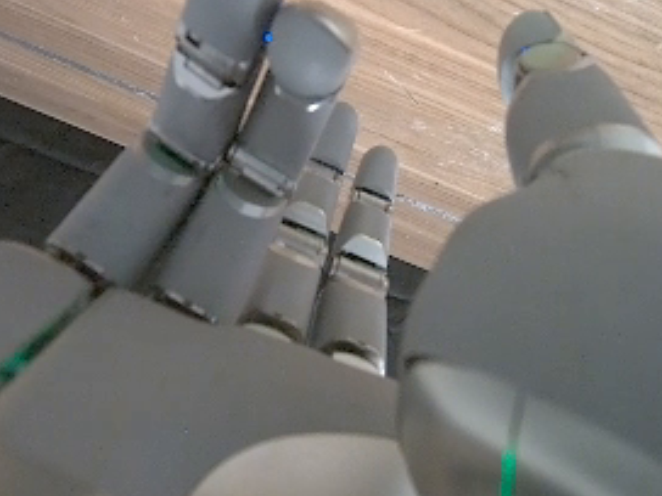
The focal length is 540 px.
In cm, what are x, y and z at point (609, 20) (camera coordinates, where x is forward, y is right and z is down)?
(22.1, 11.5, -8.7)

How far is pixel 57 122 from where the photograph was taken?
73.1cm

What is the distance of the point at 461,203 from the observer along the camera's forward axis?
1.591 feet

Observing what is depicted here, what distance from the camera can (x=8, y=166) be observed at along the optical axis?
719mm

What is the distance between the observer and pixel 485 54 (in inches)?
10.69

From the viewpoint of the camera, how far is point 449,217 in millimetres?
535

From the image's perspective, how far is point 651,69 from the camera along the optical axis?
24.1 centimetres

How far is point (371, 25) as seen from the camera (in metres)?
0.279

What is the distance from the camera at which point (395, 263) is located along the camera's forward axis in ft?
2.560

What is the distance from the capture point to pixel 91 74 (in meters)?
0.498
